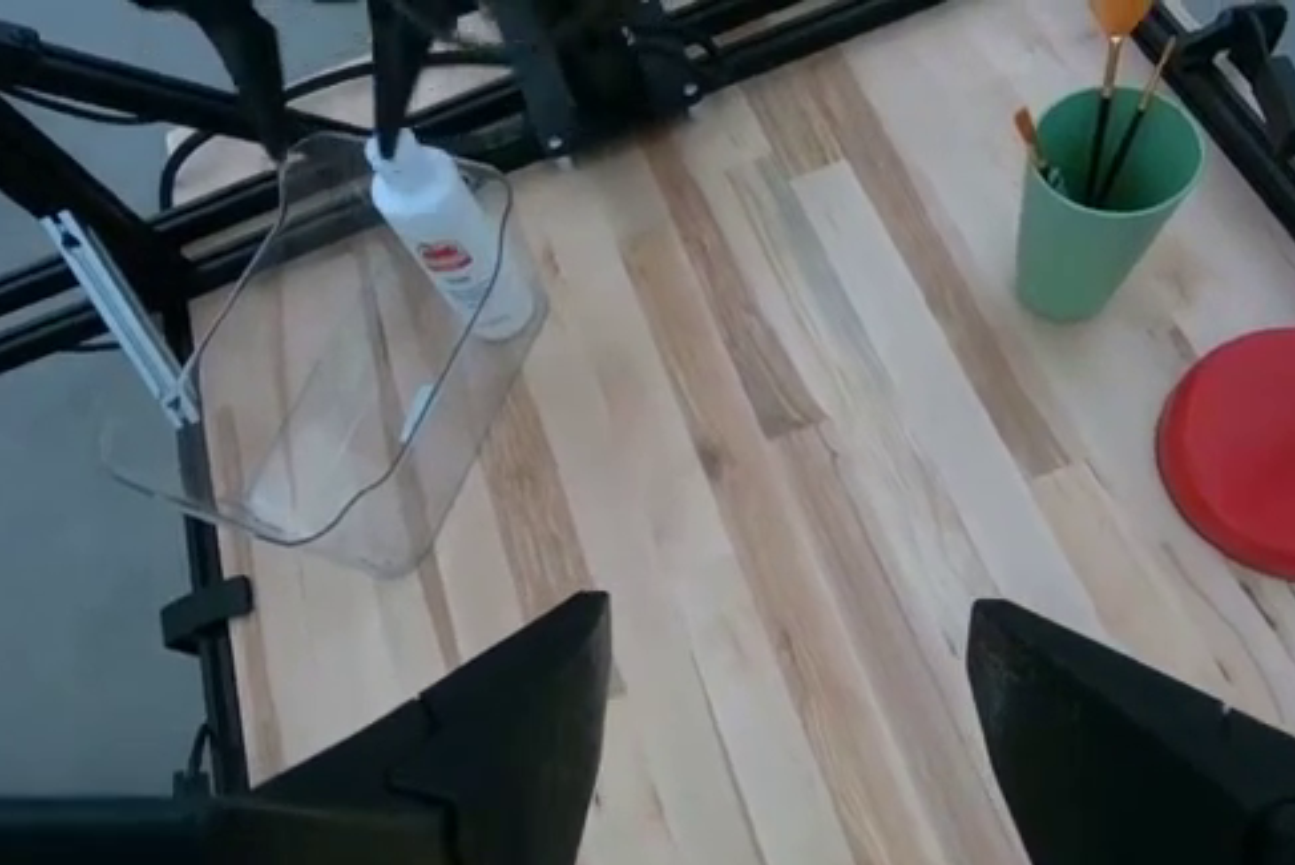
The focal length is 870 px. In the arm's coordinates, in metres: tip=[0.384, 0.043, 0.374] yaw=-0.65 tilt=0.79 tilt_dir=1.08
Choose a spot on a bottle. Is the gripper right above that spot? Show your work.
Bottle: pixel (453, 235)
Where the gripper would land: (845, 808)
Gap right in the image ≈ -0.206 m
Gap up in the image ≈ 0.302 m
Image right, in the arm's axes = (cos(yaw), sin(yaw)) = (cos(-0.65), sin(-0.65)) = (0.796, -0.605)
Image up, in the arm's axes = (-sin(yaw), cos(yaw)) = (0.605, 0.796)
Move = gap right × image right + gap up × image up = -0.206 × (0.796, -0.605) + 0.302 × (0.605, 0.796) = (0.019, 0.365) m
New position = tip + move = (0.384, 0.043) + (0.019, 0.365) = (0.403, 0.408) m
Distance to move = √(0.019² + 0.365²) = 0.365 m
Lined up (within 0.02 m)? 0.365 ≥ 0.02, so no
